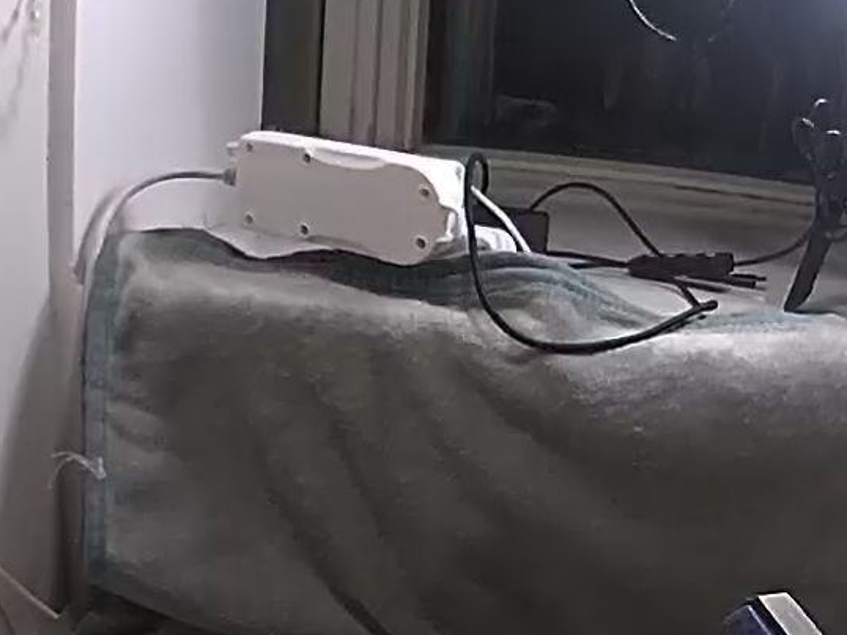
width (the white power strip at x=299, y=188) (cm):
5.4
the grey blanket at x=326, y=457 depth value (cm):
47.7
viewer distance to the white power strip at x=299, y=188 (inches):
19.7
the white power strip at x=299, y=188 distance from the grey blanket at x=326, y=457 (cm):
13.9
